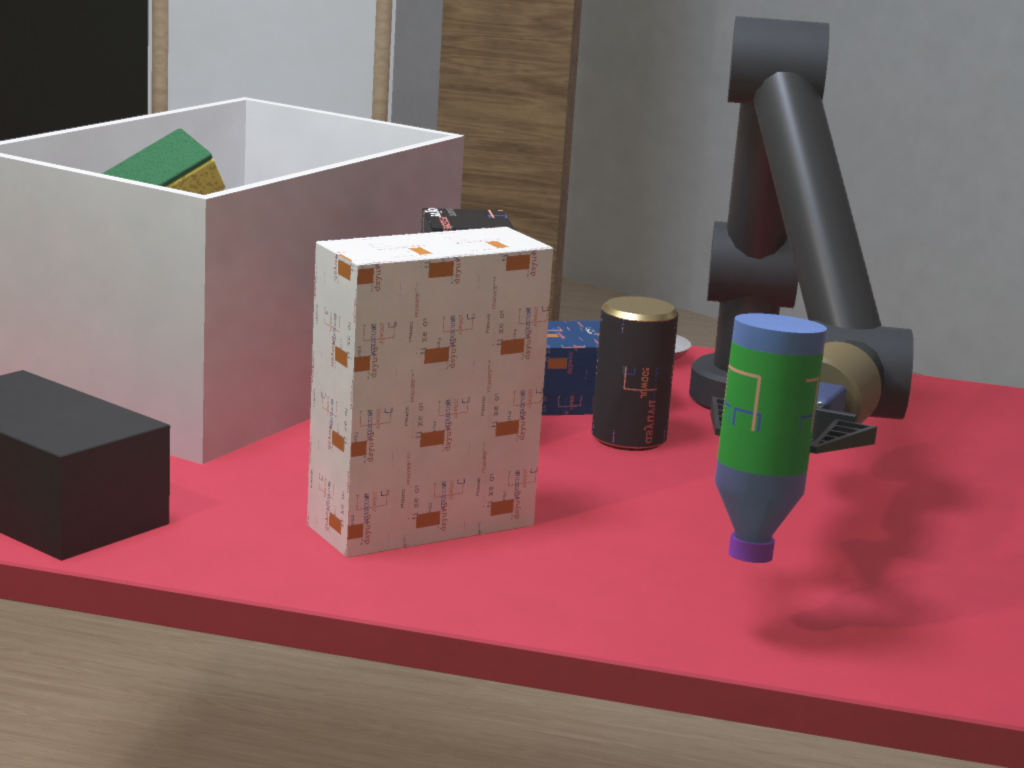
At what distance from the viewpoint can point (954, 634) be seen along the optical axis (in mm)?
1332

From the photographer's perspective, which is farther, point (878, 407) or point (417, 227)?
point (417, 227)

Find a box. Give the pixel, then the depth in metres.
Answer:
(77,468), 1.346 metres

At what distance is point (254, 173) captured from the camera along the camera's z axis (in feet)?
6.328

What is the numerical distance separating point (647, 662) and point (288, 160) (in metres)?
0.821

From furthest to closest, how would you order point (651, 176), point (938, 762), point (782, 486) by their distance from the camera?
1. point (651, 176)
2. point (938, 762)
3. point (782, 486)

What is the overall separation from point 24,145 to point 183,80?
168.4 cm

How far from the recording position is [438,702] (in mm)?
2601

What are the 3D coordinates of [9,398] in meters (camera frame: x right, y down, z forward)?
(-0.377, 0.011, 1.439)

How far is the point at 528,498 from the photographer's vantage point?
57.58 inches

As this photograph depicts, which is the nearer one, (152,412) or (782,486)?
(782,486)

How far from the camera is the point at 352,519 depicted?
138.5cm

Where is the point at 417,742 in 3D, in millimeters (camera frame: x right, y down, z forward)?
(-123, 466, 2492)

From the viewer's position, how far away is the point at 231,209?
151.8 cm

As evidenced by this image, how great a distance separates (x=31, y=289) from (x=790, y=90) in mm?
656

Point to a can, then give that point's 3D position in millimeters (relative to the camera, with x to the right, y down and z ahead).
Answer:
(634, 373), at (104, -9, 1623)

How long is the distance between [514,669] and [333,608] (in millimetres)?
133

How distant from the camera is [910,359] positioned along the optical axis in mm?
1507

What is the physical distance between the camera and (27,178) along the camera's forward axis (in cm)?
157.8
